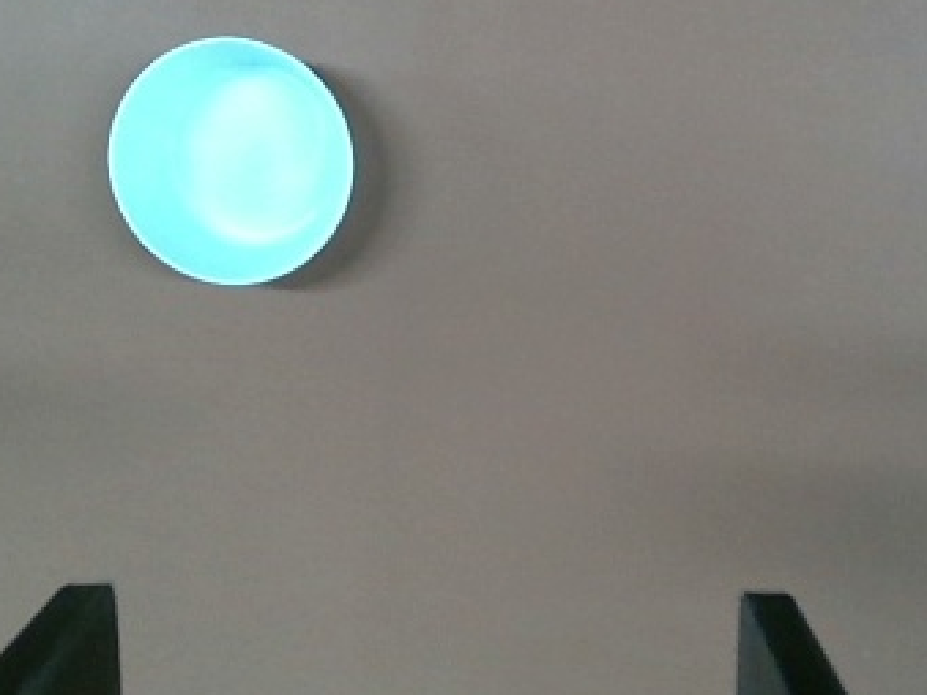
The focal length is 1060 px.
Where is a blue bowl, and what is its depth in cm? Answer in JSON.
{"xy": [231, 157], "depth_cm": 55.0}
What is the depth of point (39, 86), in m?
0.553
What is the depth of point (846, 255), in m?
0.543
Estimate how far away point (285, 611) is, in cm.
58.2
